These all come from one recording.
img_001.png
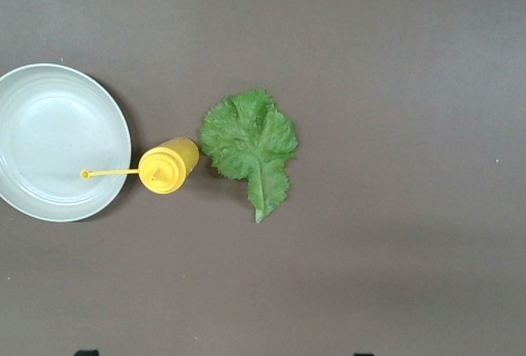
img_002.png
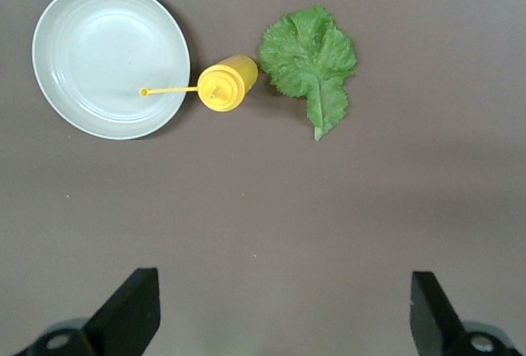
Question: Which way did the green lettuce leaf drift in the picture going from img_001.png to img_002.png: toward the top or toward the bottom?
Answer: toward the top

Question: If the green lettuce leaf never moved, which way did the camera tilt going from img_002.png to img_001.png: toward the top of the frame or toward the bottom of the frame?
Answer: toward the top of the frame

